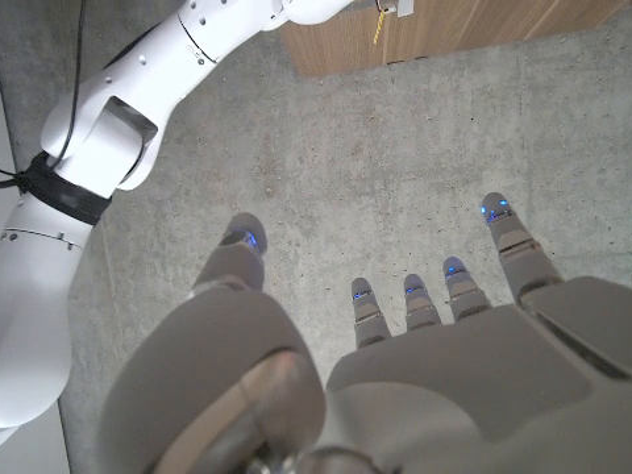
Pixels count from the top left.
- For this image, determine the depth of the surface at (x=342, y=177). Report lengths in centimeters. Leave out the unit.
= 78.4
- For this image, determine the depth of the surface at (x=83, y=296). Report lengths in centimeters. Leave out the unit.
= 93.5
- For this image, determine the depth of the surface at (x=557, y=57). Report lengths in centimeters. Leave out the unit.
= 68.0
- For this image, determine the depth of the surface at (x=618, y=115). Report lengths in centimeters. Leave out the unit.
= 65.7
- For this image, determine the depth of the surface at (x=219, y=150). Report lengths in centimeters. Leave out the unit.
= 84.4
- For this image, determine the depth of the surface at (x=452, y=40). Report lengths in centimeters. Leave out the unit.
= 67.3
